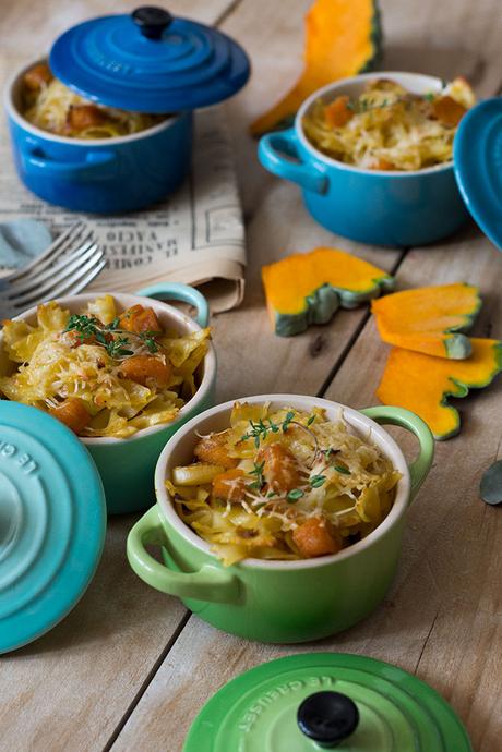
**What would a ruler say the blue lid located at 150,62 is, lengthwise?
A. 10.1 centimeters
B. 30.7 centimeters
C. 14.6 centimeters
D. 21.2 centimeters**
A

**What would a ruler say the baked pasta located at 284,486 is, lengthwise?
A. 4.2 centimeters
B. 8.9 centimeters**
B

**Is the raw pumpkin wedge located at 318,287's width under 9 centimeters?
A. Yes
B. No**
A

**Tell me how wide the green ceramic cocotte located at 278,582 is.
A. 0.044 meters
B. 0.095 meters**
B

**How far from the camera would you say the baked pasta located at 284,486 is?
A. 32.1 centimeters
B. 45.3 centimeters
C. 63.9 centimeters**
C

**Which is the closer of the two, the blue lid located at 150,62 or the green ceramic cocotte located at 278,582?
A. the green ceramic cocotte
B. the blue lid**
A

